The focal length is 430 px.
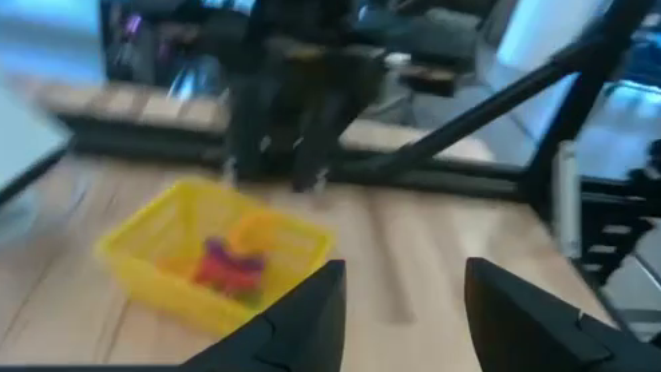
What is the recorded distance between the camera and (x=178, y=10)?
25.3 cm

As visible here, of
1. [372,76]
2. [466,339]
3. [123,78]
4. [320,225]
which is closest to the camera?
[372,76]

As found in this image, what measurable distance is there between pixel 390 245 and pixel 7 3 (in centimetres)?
345.0

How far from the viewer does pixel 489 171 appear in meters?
0.62

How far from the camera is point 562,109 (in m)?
0.53

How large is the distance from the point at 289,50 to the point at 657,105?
197.64 inches

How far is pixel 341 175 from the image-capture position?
551mm

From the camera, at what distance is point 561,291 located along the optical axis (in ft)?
1.51

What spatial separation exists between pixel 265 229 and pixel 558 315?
0.35 m

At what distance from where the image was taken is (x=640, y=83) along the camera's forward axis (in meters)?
3.77

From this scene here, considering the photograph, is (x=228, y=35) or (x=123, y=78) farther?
(x=123, y=78)

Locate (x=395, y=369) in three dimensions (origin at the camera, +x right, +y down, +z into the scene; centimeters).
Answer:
(5.3, 15.1, 34.6)

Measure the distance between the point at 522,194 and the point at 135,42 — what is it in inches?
77.39

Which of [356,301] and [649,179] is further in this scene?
[649,179]

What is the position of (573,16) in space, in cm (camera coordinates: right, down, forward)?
(210.8, -147.3, 361.1)

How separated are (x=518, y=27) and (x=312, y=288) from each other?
453.1 cm

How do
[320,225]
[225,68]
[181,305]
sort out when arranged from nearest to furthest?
[225,68] < [181,305] < [320,225]

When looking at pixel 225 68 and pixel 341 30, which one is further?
pixel 225 68

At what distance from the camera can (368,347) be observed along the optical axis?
361mm

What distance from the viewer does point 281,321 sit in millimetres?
71

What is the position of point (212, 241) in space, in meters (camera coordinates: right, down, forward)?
(-0.102, 0.049, 0.387)

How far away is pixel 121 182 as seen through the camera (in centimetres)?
48.1

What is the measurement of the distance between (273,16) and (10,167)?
224 millimetres
